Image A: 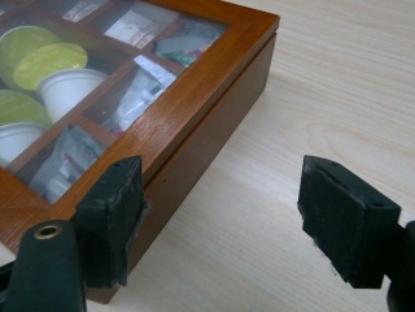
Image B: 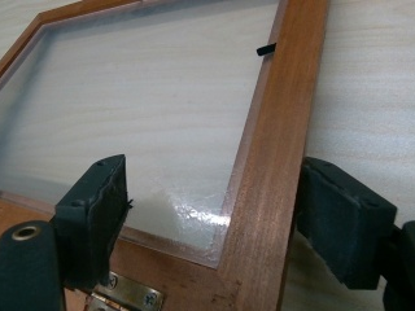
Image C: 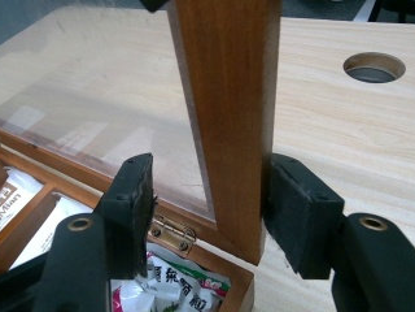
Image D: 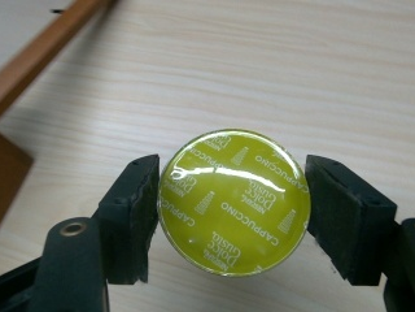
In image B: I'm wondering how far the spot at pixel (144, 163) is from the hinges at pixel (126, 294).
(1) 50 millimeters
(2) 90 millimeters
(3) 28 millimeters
2
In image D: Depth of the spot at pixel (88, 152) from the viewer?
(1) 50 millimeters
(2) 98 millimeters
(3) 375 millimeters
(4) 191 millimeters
4
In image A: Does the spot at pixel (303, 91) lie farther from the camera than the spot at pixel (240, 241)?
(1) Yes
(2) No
1
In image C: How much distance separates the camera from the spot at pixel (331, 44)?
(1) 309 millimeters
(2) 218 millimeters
1
